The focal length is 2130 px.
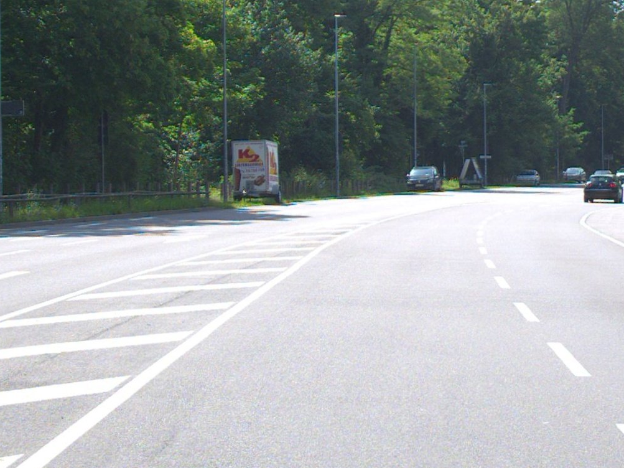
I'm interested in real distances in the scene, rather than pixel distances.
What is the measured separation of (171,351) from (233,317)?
3985 millimetres

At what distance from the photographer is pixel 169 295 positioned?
24.4 m

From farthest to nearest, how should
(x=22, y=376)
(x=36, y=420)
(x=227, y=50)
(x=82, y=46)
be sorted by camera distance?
(x=227, y=50), (x=82, y=46), (x=22, y=376), (x=36, y=420)

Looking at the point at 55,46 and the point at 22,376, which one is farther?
the point at 55,46

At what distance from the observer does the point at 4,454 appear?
36.4ft

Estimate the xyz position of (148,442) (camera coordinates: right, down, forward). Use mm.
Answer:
(-892, 1133, 11732)

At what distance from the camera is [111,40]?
71.1m

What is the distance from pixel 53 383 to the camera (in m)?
14.7

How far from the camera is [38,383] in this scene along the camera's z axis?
14.7 m

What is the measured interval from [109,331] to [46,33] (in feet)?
167

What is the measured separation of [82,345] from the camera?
17546mm

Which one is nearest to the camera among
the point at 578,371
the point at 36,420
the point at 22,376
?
the point at 36,420

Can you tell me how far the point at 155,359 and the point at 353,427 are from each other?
14.0ft

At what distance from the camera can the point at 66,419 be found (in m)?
12.6

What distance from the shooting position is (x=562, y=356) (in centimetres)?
1738

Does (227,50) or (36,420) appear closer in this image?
(36,420)

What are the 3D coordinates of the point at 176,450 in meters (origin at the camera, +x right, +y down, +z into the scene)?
(-0.72, 1.16, 11.53)

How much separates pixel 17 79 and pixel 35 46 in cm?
635

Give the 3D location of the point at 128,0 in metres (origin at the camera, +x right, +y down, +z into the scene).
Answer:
(-5.92, -7.46, 68.93)

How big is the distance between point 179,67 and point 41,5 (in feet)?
21.2

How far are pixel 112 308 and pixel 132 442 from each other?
10.1 meters

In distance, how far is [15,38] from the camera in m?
65.8

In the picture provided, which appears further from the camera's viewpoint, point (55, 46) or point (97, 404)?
point (55, 46)
